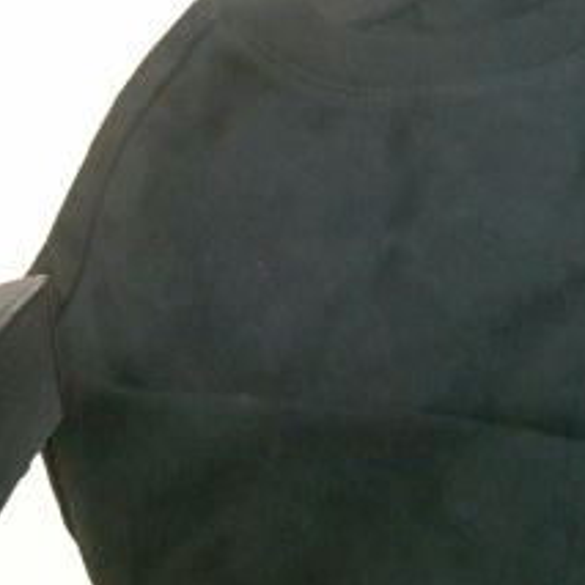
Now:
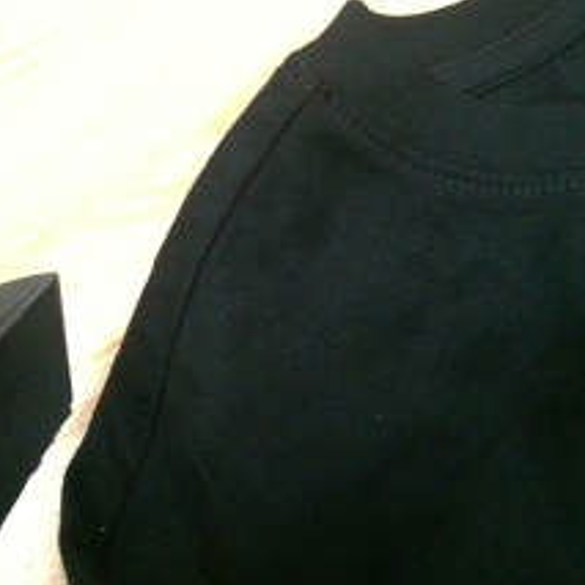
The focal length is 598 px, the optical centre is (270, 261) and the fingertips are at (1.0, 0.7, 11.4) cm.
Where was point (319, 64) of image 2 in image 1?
out of view
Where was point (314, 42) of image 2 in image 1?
out of view
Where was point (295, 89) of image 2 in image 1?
[204, 16]
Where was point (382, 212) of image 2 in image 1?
[272, 113]
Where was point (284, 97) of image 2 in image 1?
[196, 22]
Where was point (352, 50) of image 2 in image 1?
out of view
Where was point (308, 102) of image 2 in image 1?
[214, 26]
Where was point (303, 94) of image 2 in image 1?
[210, 20]
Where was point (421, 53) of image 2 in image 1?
out of view
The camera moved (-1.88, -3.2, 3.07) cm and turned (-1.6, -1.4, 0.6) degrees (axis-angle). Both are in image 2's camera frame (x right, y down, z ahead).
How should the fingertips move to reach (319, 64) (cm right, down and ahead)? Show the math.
Same point in image 1: out of view, so can't triangulate
Depth ≈ 12.2 cm
Right of the camera = (x - centre x) · depth / focal length = (319 - 270) · 12.2 / 598 = 1.0 cm
Down from the camera = (y - centre y) · depth / focal length = (64 - 261) · 12.2 / 598 = -4.0 cm
Offset = (right, down, depth) - fingertips = (1.0, -4.0, 12.2) - (1.0, 0.7, 11.4) = (0.0, -4.7, 0.8) cm
Would the fingertips close on that exact spot? no
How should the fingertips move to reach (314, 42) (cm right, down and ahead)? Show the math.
Same point in image 1: out of view, so can't triangulate
Depth ≈ 12.3 cm
Right of the camera = (x - centre x) · depth / focal length = (314 - 270) · 12.3 / 598 = 0.9 cm
Down from the camera = (y - centre y) · depth / focal length = (42 - 261) · 12.3 / 598 = -4.5 cm
Offset = (right, down, depth) - fingertips = (0.9, -4.5, 12.3) - (1.0, 0.7, 11.4) = (-0.1, -5.2, 0.9) cm
Would the fingertips close on that exact spot? no
